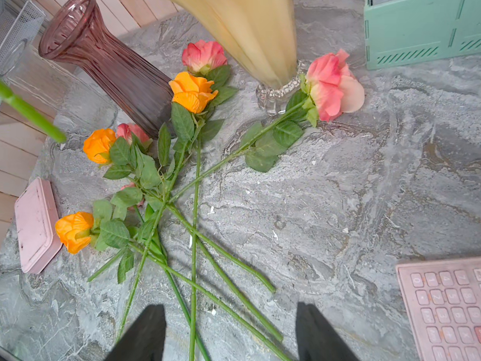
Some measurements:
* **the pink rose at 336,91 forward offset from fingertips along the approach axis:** 24.4 centimeters
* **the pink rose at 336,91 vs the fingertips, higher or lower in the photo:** Higher
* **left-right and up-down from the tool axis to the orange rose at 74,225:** Left: 27.4 centimeters, then down: 19.6 centimeters
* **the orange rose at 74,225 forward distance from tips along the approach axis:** 29.6 centimeters
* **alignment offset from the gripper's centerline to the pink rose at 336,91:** Right: 11.8 centimeters, then up: 2.8 centimeters
